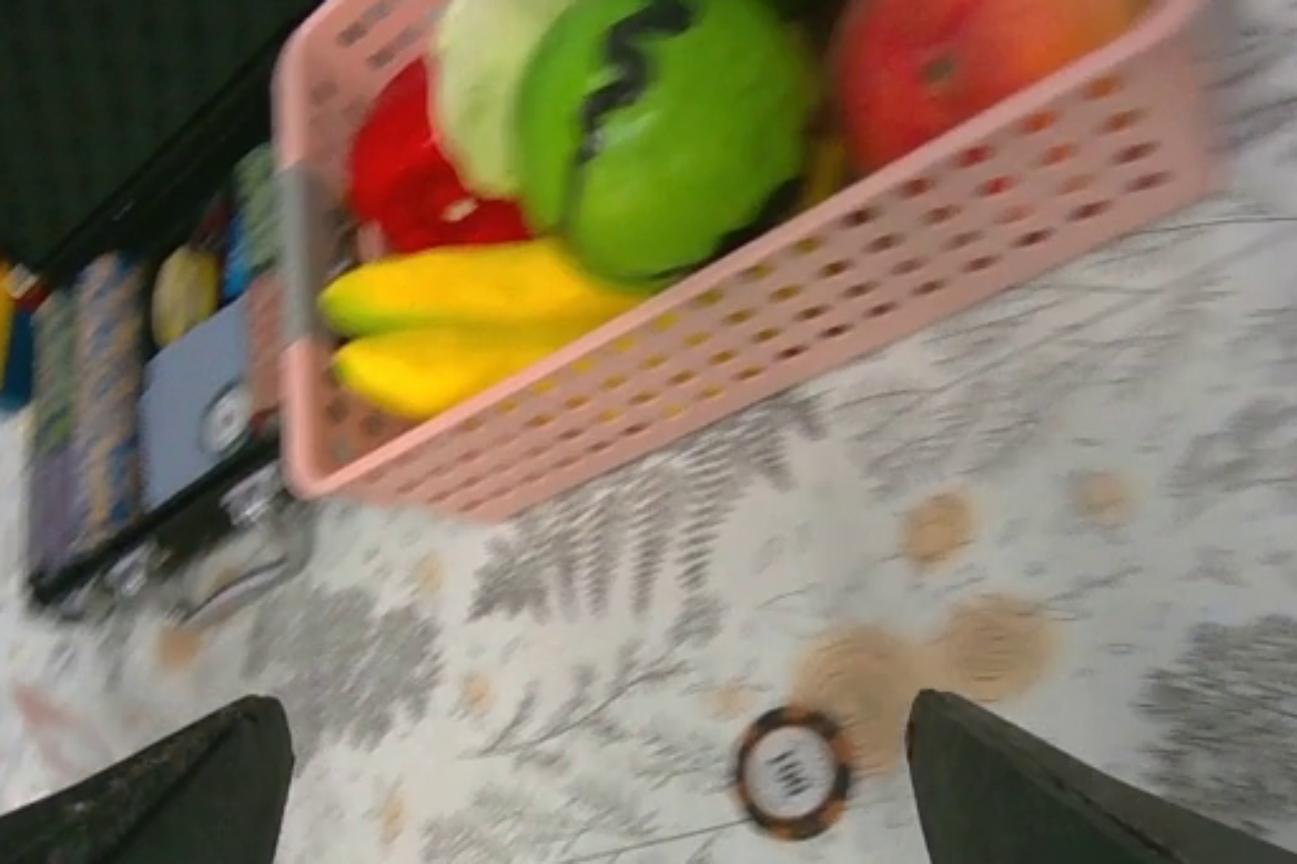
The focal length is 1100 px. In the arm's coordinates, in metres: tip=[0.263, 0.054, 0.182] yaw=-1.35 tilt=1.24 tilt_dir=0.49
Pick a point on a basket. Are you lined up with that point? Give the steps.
Basket: pixel (1080, 160)
Spot straight below the gripper: (1025, 793)
Gap right in the picture ≈ 0.045 m
Gap up in the picture ≈ 0.145 m
Picture right, in the arm's axes = (cos(yaw), sin(yaw)) = (cos(-1.35), sin(-1.35)) = (0.219, -0.976)
Picture up, in the arm's axes = (-sin(yaw), cos(yaw)) = (0.976, 0.219)
Move = gap right × picture right + gap up × picture up = 0.045 × (0.219, -0.976) + 0.145 × (0.976, 0.219) = (0.151, -0.012) m
Target = tip + move = (0.263, 0.054) + (0.151, -0.012) = (0.414, 0.042) m
Length of the move = √(0.151² + (-0.012)²) = 0.151 m
Lined up (within 0.02 m)? 0.151 ≥ 0.02, so no
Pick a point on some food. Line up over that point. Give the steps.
Food: pixel (670, 77)
Spot straight below the gripper: (1025, 793)
Gap right in the picture ≈ -0.026 m
Gap up in the picture ≈ 0.158 m
Picture right, in the arm's axes = (cos(yaw), sin(yaw)) = (cos(-1.35), sin(-1.35)) = (0.219, -0.976)
Picture up, in the arm's axes = (-sin(yaw), cos(yaw)) = (0.976, 0.219)
Move = gap right × picture right + gap up × picture up = -0.026 × (0.219, -0.976) + 0.158 × (0.976, 0.219) = (0.149, 0.060) m
Target = tip + move = (0.263, 0.054) + (0.149, 0.060) = (0.412, 0.114) m
Length of the move = √(0.149² + 0.060²) = 0.161 m
Lined up to begin with (within 0.02 m)? 0.161 ≥ 0.02, so no
